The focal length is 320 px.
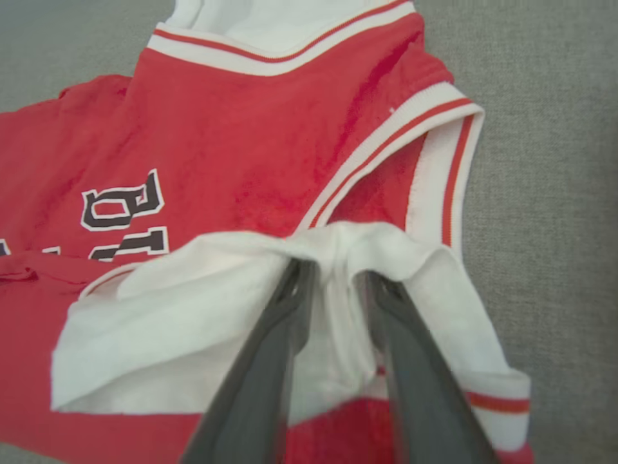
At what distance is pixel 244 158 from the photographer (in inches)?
6.12

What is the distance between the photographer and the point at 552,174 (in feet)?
0.398

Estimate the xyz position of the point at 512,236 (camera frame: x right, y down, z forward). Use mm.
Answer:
(80, 2, 119)

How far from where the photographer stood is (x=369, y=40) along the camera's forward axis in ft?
0.499

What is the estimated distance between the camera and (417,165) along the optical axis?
0.451 feet

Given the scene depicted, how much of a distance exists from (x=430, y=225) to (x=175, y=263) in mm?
99

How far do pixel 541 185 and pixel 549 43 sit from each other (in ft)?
0.256

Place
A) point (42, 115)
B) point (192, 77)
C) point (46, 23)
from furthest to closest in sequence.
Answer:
point (46, 23) > point (42, 115) > point (192, 77)

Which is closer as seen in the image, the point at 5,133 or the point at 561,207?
the point at 561,207

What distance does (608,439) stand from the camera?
0.302ft

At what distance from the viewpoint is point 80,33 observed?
28.1 cm

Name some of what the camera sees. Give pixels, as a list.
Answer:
- white sleeve (172, 303)

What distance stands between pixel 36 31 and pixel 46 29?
0.82 inches

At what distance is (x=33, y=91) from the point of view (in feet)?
0.855

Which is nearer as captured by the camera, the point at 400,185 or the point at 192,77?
the point at 400,185

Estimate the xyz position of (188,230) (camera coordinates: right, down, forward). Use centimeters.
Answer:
(-5.5, -0.1, 15.0)

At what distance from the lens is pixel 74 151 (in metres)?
0.197

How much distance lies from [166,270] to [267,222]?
0.046m
